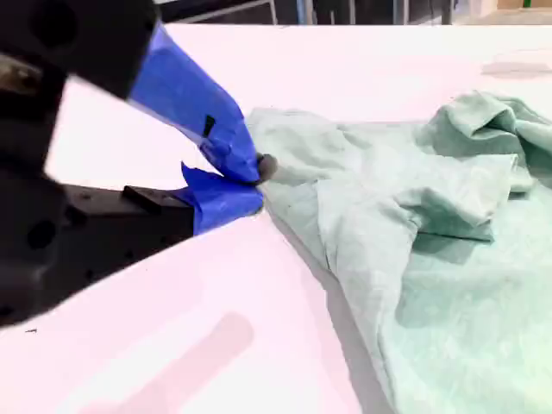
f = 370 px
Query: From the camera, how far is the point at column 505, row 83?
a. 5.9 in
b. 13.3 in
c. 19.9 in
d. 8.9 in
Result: b.
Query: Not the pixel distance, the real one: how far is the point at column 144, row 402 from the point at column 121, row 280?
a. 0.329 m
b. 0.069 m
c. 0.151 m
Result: b.
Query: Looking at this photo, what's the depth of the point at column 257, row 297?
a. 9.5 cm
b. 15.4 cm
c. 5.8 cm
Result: b.
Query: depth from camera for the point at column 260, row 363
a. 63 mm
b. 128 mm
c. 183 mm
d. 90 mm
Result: b.
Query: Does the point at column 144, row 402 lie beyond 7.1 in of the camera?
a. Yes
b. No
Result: b.
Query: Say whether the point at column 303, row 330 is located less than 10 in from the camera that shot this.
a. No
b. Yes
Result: b.
